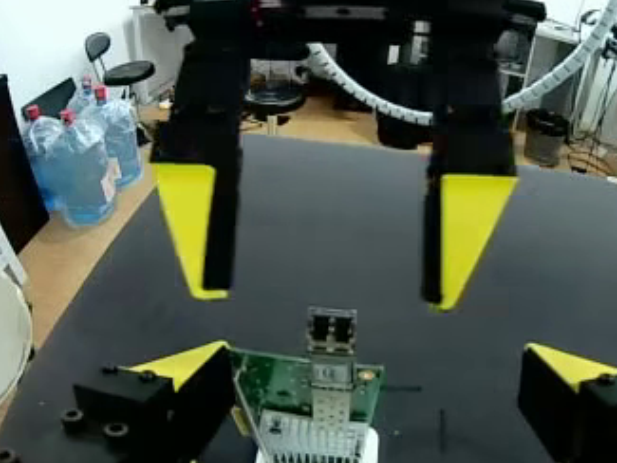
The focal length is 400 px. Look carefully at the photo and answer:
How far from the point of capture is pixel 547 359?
3.45 inches

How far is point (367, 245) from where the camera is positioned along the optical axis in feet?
1.342

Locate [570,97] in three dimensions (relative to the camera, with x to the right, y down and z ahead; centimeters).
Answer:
(165.8, -85.4, 205.1)

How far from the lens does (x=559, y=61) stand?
6.815 feet

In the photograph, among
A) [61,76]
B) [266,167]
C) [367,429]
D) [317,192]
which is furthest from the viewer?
[61,76]

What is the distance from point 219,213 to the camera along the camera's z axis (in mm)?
130

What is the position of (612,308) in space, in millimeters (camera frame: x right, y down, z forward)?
(307, 87, 319)

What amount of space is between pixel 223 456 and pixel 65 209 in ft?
5.712

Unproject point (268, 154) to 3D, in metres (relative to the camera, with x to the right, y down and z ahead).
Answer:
(-0.057, -0.106, 0.550)

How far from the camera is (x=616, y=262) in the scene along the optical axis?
0.368 meters

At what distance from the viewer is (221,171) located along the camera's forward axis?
129 mm

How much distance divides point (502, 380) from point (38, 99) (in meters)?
2.354

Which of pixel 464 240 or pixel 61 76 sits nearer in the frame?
pixel 464 240

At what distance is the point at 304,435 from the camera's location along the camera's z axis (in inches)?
7.14

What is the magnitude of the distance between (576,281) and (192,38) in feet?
11.033

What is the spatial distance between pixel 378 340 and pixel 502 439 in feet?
0.426

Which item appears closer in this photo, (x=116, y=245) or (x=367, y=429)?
(x=367, y=429)

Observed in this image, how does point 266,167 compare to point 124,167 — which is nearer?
point 266,167

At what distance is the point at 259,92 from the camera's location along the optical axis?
1.876 meters

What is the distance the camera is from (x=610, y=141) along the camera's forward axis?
70.77 inches

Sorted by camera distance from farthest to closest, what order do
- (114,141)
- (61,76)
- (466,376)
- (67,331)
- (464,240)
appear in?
(61,76)
(114,141)
(67,331)
(466,376)
(464,240)

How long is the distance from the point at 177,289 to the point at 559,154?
2339mm

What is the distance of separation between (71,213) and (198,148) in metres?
1.816
